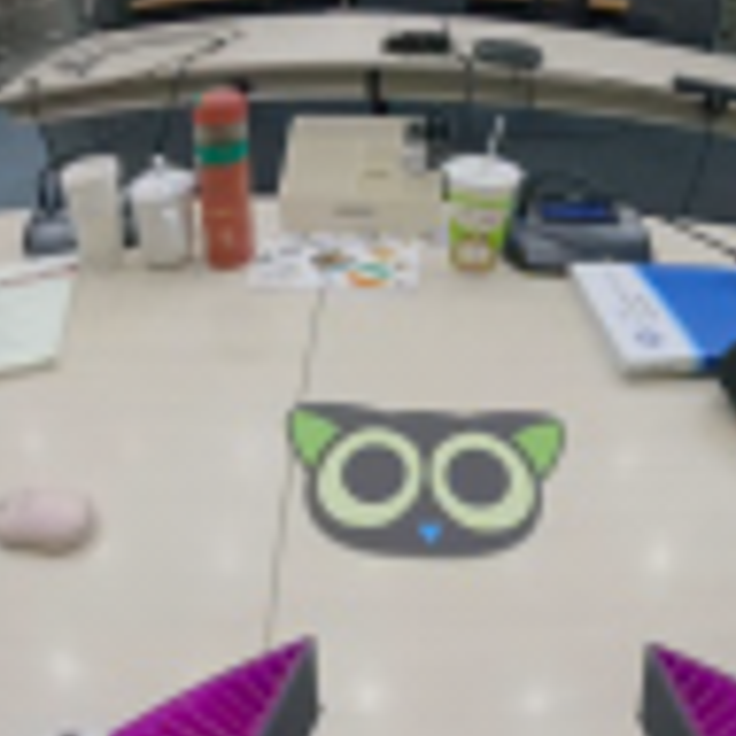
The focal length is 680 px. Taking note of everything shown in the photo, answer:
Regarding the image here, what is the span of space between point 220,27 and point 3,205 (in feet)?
4.571

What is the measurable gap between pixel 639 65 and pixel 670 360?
1.671 metres

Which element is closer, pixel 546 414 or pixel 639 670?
pixel 639 670

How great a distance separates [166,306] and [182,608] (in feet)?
1.349

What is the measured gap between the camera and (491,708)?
1.324 ft

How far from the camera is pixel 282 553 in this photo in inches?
20.07

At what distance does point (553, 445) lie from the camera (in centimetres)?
59.4

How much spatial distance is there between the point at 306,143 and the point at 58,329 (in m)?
0.434

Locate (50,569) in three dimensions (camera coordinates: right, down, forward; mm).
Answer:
(-265, 157, 492)

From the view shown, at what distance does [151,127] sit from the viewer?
8.740ft

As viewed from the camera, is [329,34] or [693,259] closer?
[693,259]

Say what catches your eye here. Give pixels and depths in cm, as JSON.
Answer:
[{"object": "cream table", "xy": [546, 623], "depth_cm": 45.3}, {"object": "small pale pink mouse", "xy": [42, 522], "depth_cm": 50.0}, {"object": "cup", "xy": [484, 213], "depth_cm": 76.5}]

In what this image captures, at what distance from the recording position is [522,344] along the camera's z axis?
720 millimetres

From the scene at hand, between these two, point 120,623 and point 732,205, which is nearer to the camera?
point 120,623

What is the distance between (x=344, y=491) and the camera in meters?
0.556

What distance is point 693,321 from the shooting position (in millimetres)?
712

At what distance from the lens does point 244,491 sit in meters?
0.559

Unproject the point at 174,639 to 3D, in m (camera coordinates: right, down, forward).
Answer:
(-0.146, 0.191, 0.448)
